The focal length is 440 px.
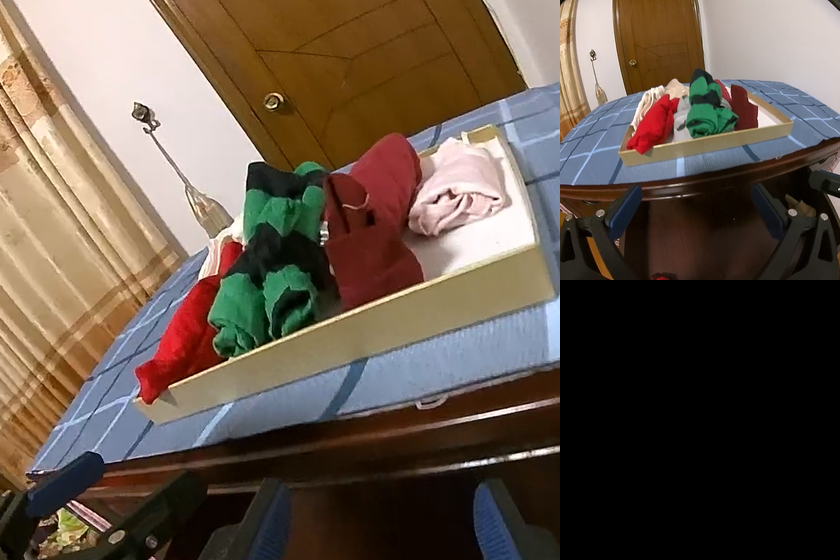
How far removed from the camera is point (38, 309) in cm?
159.2

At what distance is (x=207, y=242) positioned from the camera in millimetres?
1576

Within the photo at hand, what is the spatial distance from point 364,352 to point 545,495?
17.2cm

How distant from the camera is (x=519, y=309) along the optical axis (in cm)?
17.4

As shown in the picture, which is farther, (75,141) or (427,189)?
(75,141)

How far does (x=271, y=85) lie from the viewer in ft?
4.38

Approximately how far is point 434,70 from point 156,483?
54.93 inches

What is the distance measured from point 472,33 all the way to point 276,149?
75.2 cm

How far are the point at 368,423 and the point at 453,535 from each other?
0.526 feet

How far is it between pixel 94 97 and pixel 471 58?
1.27 metres

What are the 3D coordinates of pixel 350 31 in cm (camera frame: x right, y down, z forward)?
(17.0, -81.6, 123.8)

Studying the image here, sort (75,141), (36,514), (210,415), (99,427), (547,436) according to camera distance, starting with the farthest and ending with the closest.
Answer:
(75,141) > (99,427) > (210,415) > (36,514) > (547,436)

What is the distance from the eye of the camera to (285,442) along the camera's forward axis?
0.21 meters

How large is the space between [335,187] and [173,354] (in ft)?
0.52

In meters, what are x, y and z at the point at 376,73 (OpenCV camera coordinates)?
(0.268, -0.685, 1.284)

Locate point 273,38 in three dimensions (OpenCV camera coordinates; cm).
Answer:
(-6.6, -79.1, 127.4)

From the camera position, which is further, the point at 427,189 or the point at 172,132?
the point at 172,132

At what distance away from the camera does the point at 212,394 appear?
27.9cm

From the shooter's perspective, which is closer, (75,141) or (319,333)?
(319,333)

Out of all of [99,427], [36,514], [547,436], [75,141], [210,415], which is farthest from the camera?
[75,141]

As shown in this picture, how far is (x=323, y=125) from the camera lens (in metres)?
1.38

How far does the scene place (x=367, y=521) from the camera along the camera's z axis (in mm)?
312

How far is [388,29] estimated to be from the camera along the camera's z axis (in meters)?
1.22
